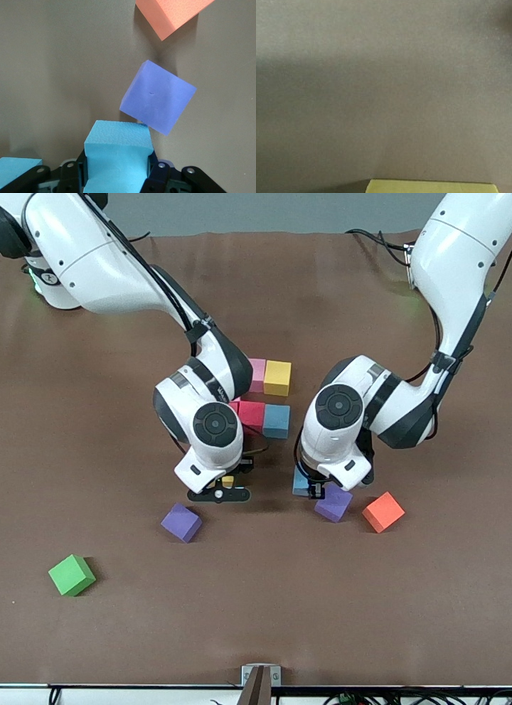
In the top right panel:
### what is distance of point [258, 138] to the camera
191 millimetres

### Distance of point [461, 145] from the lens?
181 millimetres

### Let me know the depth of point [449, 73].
177 millimetres

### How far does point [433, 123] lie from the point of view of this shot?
181 millimetres

